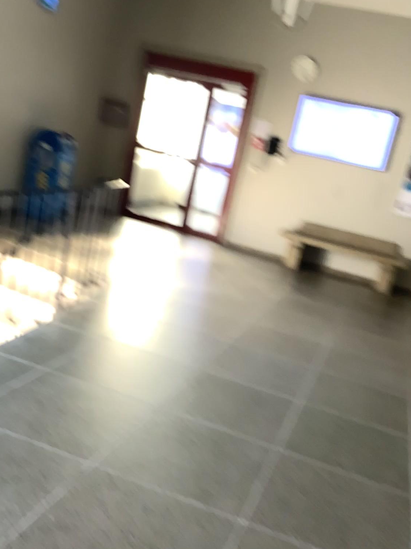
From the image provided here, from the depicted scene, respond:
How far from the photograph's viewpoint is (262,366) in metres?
4.11

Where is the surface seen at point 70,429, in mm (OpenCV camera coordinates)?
(-629, 722, 2768)

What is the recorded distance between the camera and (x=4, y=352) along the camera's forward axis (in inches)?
136

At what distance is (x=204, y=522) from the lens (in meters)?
2.29

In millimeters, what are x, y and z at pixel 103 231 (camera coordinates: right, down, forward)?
(-814, -340, 4753)

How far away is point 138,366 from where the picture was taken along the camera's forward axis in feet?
12.0

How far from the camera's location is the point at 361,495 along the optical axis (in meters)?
2.71

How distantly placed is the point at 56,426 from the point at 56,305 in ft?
5.66

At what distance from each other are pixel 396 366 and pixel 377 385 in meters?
0.61

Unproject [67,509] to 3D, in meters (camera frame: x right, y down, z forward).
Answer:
(-0.52, 0.88, 2.22)

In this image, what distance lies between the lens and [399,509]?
2661 mm

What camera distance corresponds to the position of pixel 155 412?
310cm

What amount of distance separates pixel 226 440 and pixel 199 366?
0.95 m

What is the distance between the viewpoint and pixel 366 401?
386 cm

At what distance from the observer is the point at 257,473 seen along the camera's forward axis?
8.90ft
